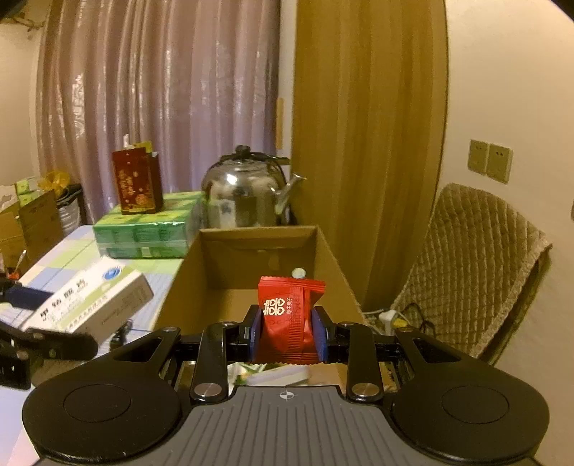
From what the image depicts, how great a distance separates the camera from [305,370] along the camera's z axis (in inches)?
9.52

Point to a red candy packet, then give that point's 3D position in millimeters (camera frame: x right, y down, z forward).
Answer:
(288, 315), at (1, 35, 139)

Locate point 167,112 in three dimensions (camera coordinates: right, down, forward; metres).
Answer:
(-0.690, -0.794, 1.309)

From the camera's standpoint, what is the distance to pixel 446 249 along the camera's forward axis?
0.664 m

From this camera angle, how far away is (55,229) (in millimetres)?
1122

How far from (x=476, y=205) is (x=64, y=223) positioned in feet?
6.425

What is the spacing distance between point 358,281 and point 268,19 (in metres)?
1.443

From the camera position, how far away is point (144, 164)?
54.3 centimetres

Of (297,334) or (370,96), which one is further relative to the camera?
(370,96)

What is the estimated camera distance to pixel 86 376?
1.98 inches

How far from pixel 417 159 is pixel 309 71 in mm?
422

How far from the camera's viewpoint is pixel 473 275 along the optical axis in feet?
1.779

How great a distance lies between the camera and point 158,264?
0.579 metres

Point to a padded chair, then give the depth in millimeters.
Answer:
(473, 265), 546 millimeters

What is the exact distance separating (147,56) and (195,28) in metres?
0.324

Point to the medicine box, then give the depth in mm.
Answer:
[93, 300], 152 mm

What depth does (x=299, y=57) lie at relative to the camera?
592mm

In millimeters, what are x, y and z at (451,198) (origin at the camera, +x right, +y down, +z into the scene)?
(464, -142, 644)

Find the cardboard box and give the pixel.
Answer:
[258,232]

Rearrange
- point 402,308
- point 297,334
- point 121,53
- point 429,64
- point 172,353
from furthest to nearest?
point 121,53, point 402,308, point 429,64, point 297,334, point 172,353

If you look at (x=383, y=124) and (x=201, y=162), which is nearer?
(x=383, y=124)
